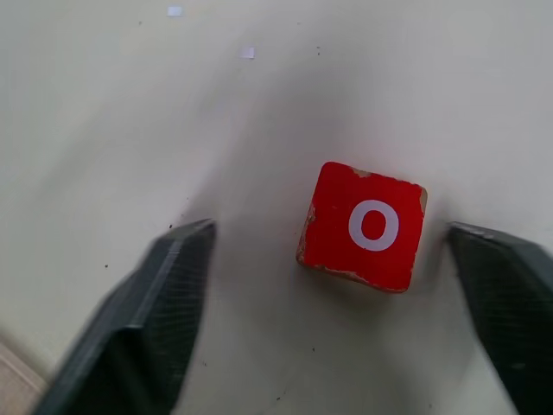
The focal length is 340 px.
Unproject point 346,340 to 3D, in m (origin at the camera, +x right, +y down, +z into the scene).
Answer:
(0.020, 0.037, 0.095)

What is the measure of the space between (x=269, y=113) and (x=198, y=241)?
0.177 ft

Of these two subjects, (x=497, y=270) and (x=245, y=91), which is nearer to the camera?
(x=497, y=270)

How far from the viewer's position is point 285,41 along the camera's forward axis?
0.396 feet

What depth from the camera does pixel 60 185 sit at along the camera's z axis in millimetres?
107

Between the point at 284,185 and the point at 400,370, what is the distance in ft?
0.202

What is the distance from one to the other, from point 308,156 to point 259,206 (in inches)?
0.90

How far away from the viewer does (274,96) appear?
0.115 meters

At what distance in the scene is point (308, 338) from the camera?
95mm

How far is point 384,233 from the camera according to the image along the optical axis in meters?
0.092

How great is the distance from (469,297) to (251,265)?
57 mm

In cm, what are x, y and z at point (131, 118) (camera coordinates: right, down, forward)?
(-4.7, -2.9, 11.2)

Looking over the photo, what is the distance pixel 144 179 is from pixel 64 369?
6.3 cm

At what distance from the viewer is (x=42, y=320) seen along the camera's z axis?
0.098m

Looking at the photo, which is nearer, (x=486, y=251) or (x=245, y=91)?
(x=486, y=251)

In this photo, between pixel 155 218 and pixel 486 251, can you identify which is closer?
pixel 486 251

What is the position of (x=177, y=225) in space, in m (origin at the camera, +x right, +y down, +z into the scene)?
(-0.029, 0.005, 0.103)

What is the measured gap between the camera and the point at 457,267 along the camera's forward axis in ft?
0.280

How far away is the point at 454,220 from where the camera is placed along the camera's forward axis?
0.344 feet

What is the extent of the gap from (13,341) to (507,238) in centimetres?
13.4

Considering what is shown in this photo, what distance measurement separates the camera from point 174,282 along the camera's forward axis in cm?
6.8
